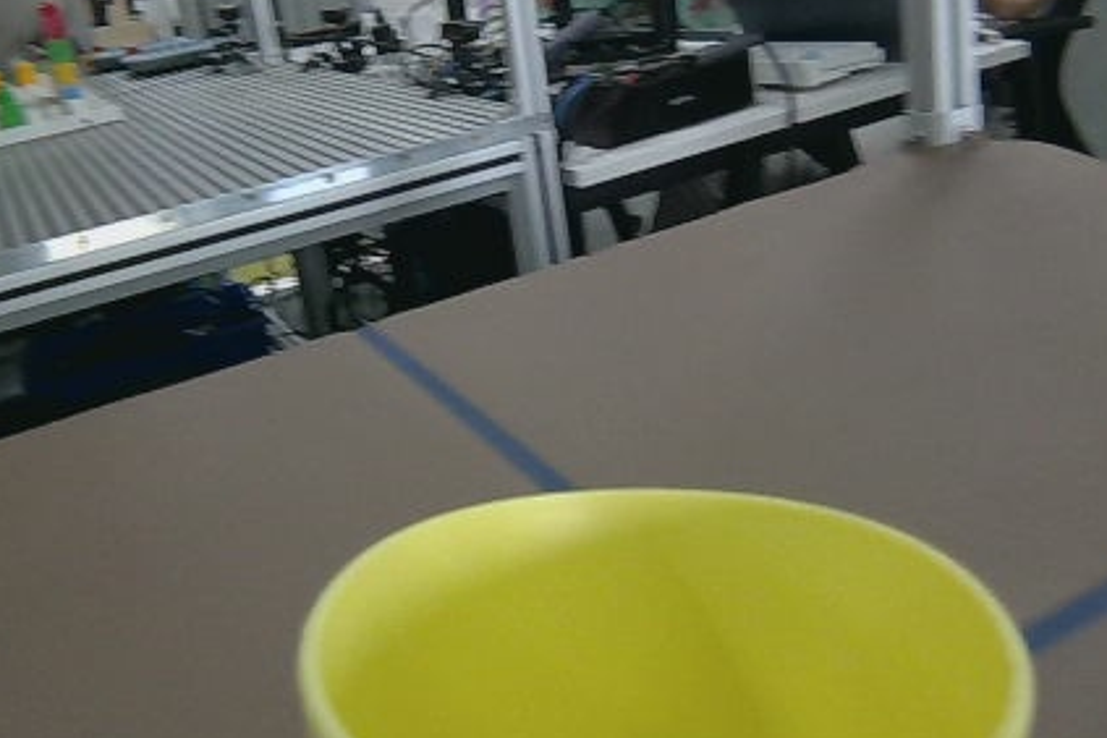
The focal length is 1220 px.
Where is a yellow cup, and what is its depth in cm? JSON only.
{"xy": [574, 684], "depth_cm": 15.9}
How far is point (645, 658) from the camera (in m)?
0.159
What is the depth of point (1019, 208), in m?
0.648
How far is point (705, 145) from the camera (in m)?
1.389
